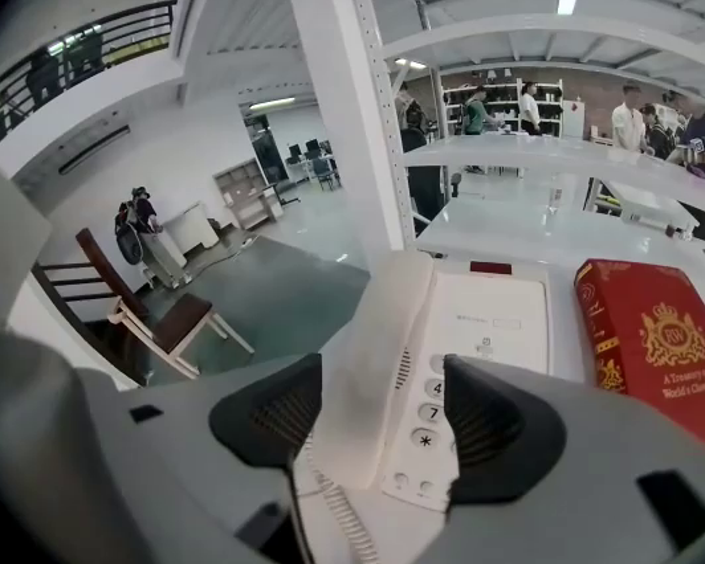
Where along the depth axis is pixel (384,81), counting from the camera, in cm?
50.3
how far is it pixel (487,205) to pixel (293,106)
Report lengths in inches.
233.4
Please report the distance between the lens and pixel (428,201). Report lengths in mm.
1288
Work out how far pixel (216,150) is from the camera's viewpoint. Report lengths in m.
2.849
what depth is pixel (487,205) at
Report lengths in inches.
37.9
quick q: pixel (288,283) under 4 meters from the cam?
Yes.
